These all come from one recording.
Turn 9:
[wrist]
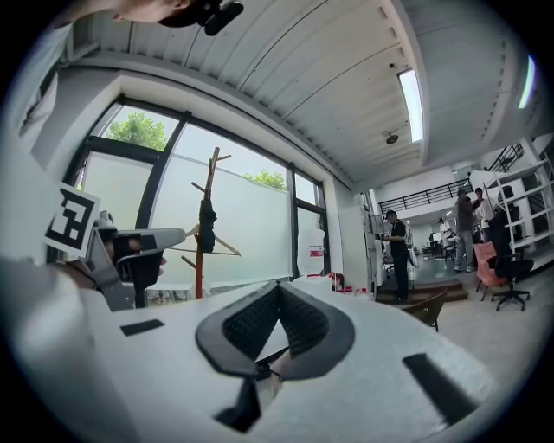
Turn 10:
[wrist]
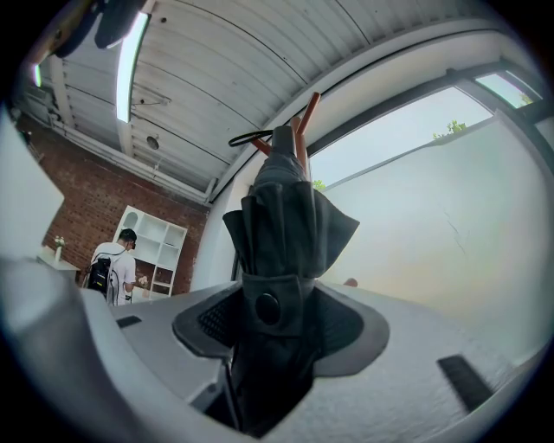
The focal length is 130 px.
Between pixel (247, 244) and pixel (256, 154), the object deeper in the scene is pixel (256, 154).
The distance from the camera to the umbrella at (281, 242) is 0.3 ft.
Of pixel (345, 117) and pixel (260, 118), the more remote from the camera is pixel (260, 118).
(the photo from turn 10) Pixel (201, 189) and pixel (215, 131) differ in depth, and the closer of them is pixel (215, 131).
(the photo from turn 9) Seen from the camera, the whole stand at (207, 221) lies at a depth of 1.8 ft.
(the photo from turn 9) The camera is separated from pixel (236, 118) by 4.3 ft.
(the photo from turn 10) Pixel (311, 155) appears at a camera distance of 4.1 ft.
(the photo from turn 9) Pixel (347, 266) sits 6.7 ft from the camera.
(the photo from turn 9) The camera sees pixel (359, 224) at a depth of 6.6 ft.
